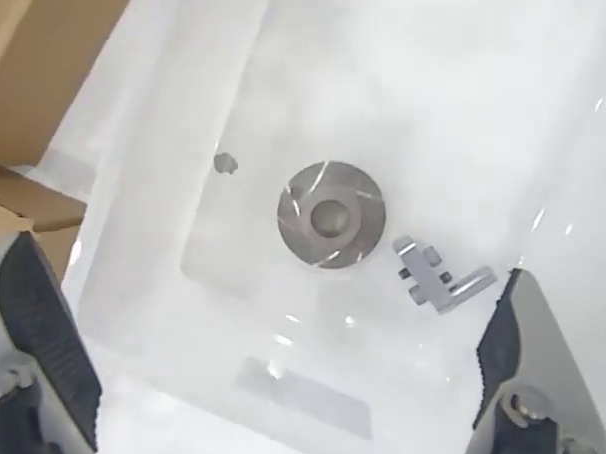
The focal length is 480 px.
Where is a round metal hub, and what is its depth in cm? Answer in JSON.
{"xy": [331, 213], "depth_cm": 24.0}
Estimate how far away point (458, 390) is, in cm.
25.6
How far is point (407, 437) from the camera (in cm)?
26.5
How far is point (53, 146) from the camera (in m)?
0.269
